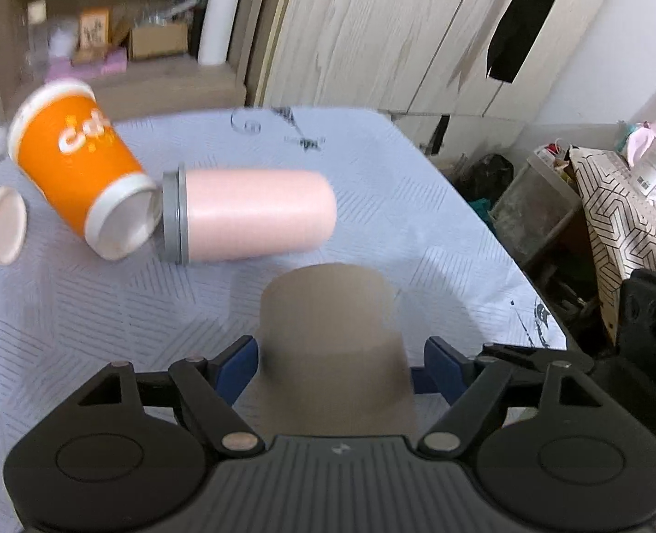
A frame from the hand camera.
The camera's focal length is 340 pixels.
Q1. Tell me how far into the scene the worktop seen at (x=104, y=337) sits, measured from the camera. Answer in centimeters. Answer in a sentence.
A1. Looking through the camera, the worktop seen at (x=104, y=337) is about 17.3cm away.

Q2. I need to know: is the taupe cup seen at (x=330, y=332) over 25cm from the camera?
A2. Nope

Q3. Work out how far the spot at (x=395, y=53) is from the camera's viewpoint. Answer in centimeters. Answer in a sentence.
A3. The spot at (x=395, y=53) lies at roughly 60.1cm from the camera.

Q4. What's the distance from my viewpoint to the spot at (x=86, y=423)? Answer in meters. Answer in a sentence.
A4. In camera coordinates, the spot at (x=86, y=423) has a depth of 0.056m.

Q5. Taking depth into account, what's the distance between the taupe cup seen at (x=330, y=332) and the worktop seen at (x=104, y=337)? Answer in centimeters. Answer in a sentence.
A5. Measured in 3D, the distance from the taupe cup seen at (x=330, y=332) to the worktop seen at (x=104, y=337) is 14.4cm.

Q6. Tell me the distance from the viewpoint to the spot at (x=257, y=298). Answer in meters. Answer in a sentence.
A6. The estimated depth of the spot at (x=257, y=298) from the camera is 0.223m.

